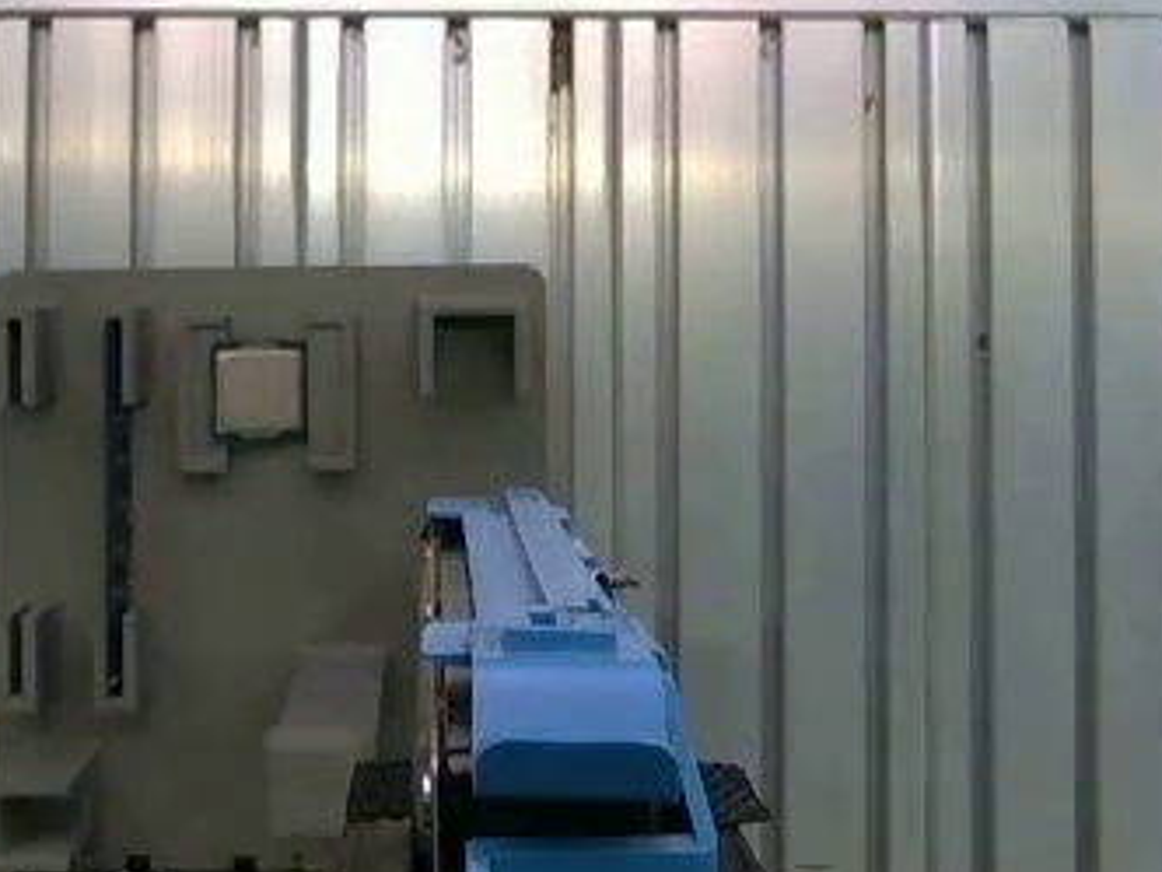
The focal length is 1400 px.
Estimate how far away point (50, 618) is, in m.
0.506
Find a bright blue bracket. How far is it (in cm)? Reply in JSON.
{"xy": [579, 852], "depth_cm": 11.9}
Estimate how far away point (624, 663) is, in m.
0.132
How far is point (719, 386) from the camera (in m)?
0.529
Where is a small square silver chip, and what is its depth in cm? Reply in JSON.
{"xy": [257, 390], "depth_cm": 50.9}
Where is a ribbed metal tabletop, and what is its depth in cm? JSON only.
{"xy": [1016, 488], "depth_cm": 52.9}
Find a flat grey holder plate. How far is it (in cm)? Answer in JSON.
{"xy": [264, 558], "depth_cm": 51.5}
